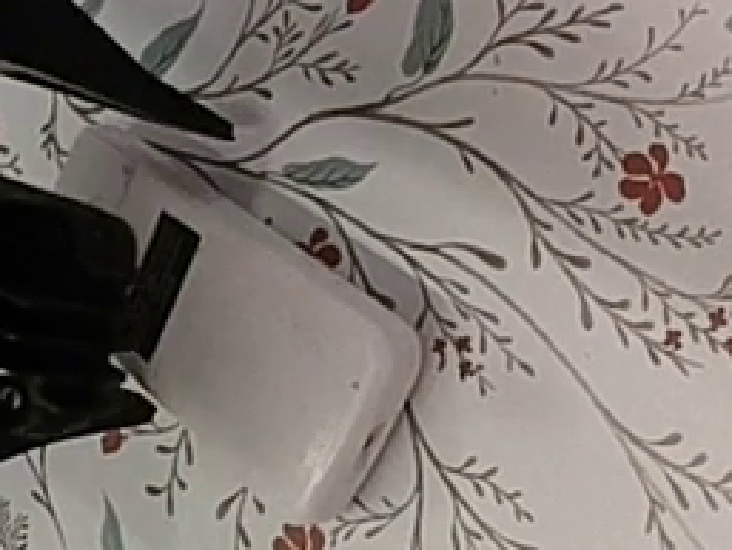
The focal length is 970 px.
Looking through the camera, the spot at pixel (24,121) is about 32.5 cm away.
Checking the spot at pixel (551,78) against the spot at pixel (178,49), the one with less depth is the spot at pixel (551,78).
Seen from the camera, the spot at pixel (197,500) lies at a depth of 25.8 cm.
